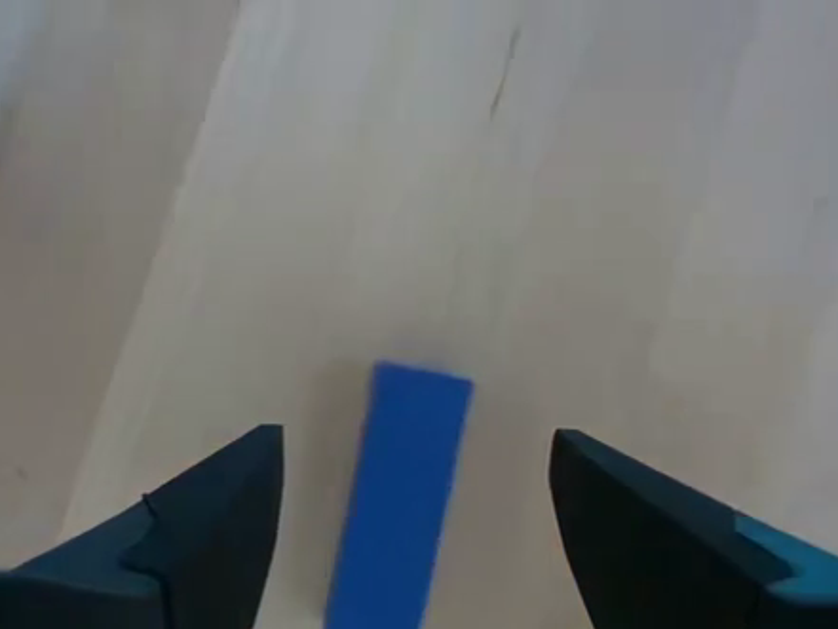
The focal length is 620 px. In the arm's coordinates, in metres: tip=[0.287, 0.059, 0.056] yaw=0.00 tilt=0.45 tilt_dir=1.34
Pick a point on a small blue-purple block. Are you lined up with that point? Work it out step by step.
Small blue-purple block: at (401, 510)
Spot straight below the gripper: (377, 437)
Error right in the picture ≈ 0.006 m
Error up in the picture ≈ -0.019 m
Picture right, in the arm's axes = (cos(yaw), sin(yaw)) = (cos(0.00), sin(0.00)) = (1.000, 0.000)
Picture up, in the arm's axes = (-sin(yaw), cos(yaw)) = (0.000, 1.000)
Move = error right * picture right + error up * picture up = 0.006 * (1.000, 0.000) + (-0.019) * (0.000, 1.000) = (0.006, -0.019) m
Goal = tip + move = (0.287, 0.059) + (0.006, -0.019) = (0.293, 0.040) m
Distance to move = sqrt(0.006^2 + (-0.019)^2) = 0.01992 m
Lined up (within 0.02 m)? 0.01992 < 0.02, so yes
